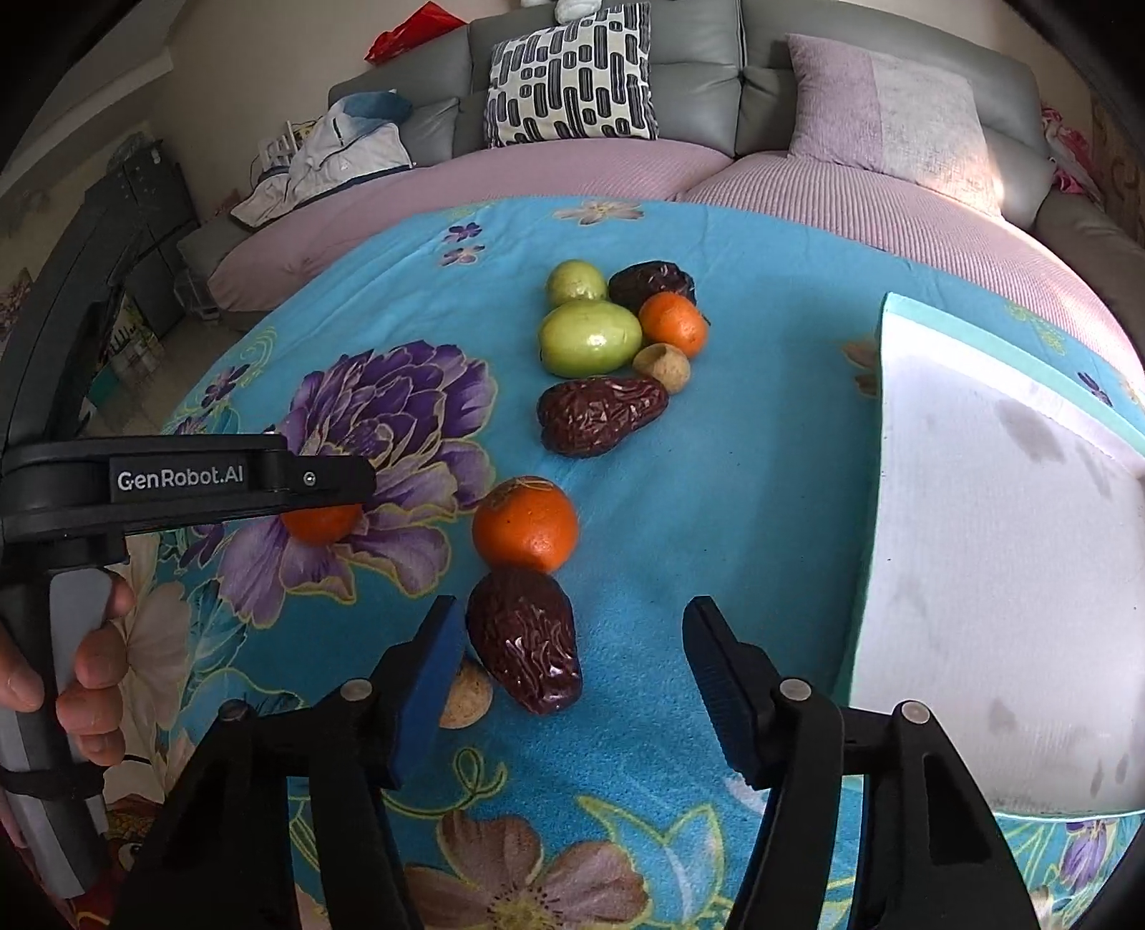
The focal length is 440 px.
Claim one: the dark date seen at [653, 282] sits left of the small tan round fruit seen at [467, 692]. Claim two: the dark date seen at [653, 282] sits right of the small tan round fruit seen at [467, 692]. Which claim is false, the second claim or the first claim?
the first claim

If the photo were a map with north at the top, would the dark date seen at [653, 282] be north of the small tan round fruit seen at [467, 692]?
yes

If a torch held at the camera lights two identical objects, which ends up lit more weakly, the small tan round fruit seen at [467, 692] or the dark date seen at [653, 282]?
the dark date

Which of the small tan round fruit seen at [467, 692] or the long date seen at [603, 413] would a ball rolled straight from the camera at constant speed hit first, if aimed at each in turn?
the small tan round fruit

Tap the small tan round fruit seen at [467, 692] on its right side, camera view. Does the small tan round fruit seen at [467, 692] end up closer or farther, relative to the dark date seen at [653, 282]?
farther

